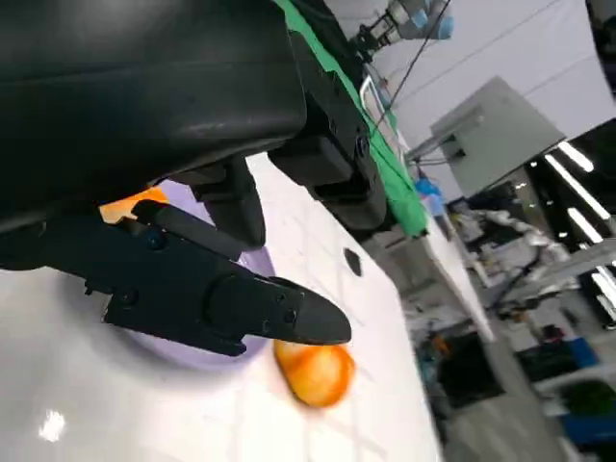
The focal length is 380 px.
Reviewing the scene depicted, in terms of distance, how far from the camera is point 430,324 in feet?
7.625

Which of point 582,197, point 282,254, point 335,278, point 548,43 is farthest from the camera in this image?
point 582,197

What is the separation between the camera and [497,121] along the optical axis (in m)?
1.406

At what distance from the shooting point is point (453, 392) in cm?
239.3

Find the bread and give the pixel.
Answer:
(125, 206)

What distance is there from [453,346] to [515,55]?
70.33 inches

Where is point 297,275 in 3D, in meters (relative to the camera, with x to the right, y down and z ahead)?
(-0.020, 0.056, 0.487)

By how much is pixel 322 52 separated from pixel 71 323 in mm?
870

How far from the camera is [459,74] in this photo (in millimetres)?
2054

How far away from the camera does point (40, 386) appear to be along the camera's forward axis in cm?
19.6

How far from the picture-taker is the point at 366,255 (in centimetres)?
76.0

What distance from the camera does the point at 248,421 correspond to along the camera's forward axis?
11.81 inches

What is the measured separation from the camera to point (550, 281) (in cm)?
204.7

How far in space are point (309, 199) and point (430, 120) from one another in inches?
70.52

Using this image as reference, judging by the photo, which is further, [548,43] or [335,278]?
[548,43]

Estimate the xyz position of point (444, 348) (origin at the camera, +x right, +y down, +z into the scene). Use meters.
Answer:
(0.868, 0.776, 2.504)

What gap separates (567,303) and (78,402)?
5299 mm

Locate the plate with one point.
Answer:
(207,357)
